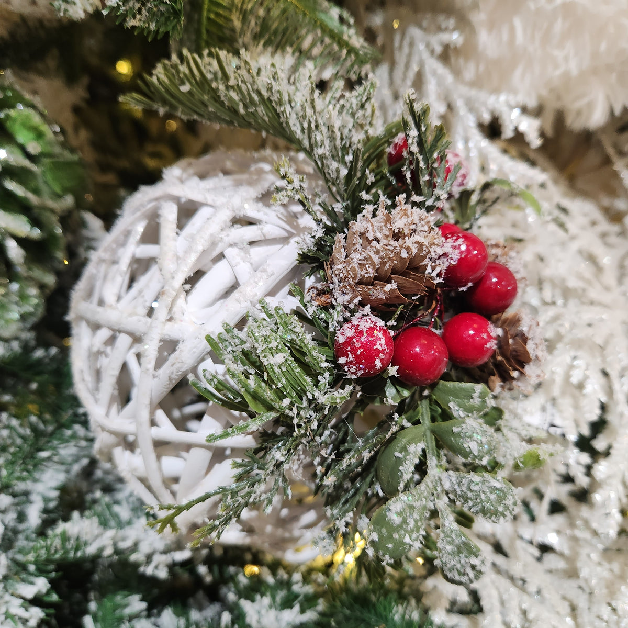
- Across, is the pine cone @ (382,259) bigger than 0.3 inches? Reply YES or NO.
= YES
- will need to grip the cluster of red berry @ (424,342), how wide is it
Report lengths in inches.
= 1.7
- Find the true width of the green leaf @ (401,522). Report lengths in inches.
= 0.5
- How big is the pine cone @ (382,259) along its longest side? Report lengths in inches.
= 1.2
- Before I go further, how long is the white rattan ball ornament @ (167,324)? Report lengths in inches.
= 3.7
